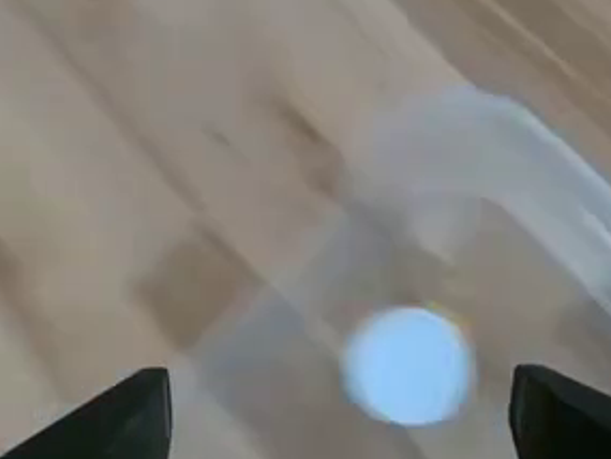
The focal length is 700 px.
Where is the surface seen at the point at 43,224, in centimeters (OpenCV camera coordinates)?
(-9.9, -0.2, 26.0)

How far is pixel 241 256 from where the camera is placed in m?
0.240

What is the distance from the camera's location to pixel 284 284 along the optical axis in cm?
23.6

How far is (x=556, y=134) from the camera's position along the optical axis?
0.214 meters

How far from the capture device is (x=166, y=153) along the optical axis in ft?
0.811

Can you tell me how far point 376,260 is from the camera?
0.747 feet

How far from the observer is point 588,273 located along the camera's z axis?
211mm

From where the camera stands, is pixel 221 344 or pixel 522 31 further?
pixel 221 344

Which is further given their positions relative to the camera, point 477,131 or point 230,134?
point 230,134

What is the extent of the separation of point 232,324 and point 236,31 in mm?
101

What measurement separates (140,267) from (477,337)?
120 millimetres

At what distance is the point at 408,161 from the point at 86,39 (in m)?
0.126

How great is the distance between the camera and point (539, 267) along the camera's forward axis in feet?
0.704

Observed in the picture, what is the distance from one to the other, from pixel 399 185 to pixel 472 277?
0.037 metres

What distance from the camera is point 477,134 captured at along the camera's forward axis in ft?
0.722

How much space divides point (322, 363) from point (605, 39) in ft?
0.434

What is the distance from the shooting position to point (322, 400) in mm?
232

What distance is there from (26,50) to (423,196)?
0.159 meters

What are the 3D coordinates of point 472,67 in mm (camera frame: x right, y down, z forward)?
(52, -50, 221)

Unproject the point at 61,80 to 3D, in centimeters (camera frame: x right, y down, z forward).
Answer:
(-9.1, -5.5, 25.8)
